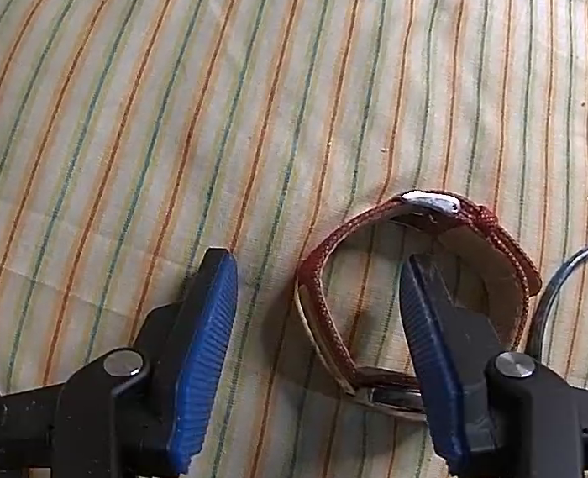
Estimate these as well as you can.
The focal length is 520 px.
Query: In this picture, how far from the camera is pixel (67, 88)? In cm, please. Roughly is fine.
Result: about 12 cm
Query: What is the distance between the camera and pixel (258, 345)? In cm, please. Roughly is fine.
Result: about 13 cm
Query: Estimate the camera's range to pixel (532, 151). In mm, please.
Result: about 148 mm
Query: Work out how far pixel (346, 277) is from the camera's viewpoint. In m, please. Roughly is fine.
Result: about 0.13 m
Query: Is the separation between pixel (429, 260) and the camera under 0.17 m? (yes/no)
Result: yes
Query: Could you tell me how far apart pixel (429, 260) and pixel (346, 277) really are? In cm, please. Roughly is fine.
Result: about 3 cm
